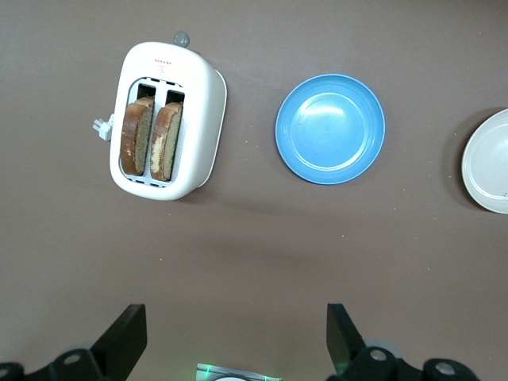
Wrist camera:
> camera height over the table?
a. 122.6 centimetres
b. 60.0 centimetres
b
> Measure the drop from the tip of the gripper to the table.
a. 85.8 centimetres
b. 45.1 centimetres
b
